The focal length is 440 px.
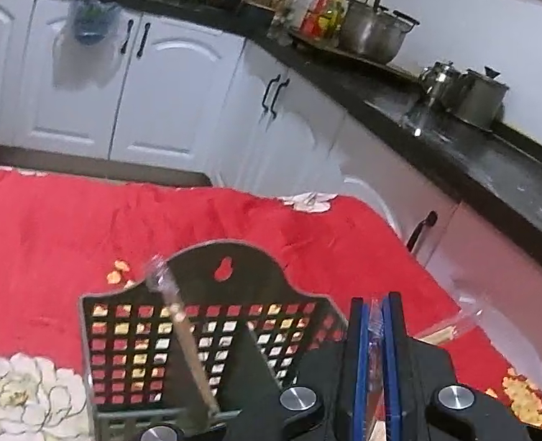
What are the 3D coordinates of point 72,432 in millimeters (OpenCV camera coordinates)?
(-151, 149, 272)

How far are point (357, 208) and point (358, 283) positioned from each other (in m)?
0.190

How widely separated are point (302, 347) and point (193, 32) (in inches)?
56.55

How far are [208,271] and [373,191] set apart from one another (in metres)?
0.615

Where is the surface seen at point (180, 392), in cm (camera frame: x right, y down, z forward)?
(-6.0, 10.5, 25.8)

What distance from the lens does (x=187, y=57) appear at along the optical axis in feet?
5.075

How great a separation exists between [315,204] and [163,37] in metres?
1.082

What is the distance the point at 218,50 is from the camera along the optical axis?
1.565 meters

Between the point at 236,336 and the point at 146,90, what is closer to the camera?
the point at 236,336

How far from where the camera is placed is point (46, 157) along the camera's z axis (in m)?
1.591

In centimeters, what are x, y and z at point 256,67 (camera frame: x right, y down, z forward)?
(-6.2, -52.0, 146.1)

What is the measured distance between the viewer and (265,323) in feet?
1.017

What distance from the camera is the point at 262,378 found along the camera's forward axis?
265 millimetres

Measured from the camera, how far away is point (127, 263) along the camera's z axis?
442mm

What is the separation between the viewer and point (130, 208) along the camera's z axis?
536 millimetres

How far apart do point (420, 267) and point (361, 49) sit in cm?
95.5

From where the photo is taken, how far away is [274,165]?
125.1 cm

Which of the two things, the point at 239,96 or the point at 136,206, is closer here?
the point at 136,206

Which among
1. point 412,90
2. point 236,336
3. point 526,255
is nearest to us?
point 236,336

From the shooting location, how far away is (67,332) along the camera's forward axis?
34.3 centimetres

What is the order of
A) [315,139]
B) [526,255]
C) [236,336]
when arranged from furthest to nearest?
[315,139] > [526,255] > [236,336]

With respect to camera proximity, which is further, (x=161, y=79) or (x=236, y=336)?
(x=161, y=79)

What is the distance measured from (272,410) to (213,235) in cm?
47.7
